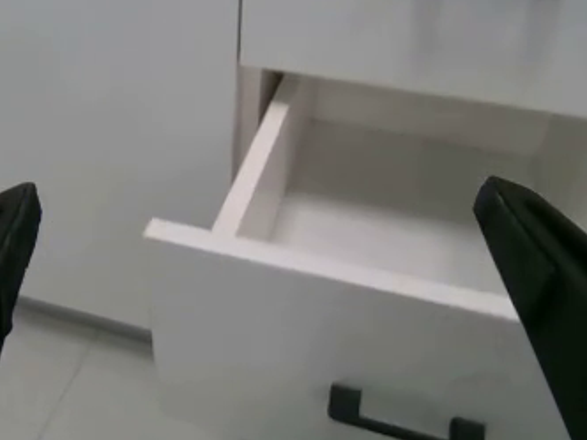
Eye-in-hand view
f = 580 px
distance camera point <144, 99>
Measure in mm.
567 millimeters
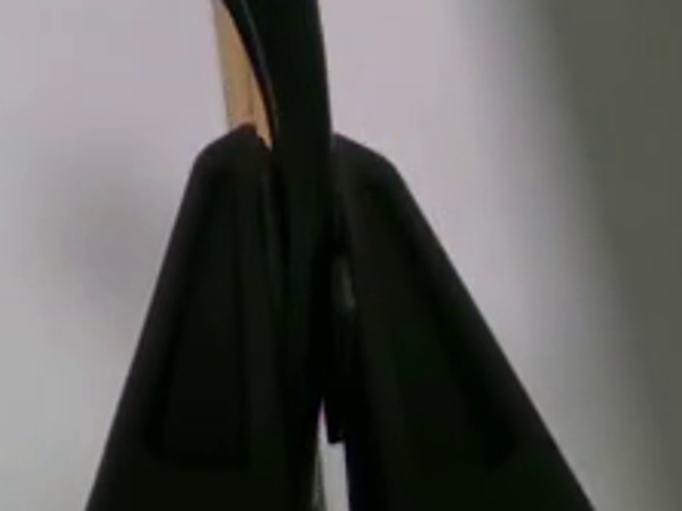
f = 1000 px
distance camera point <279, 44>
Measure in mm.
101 millimeters
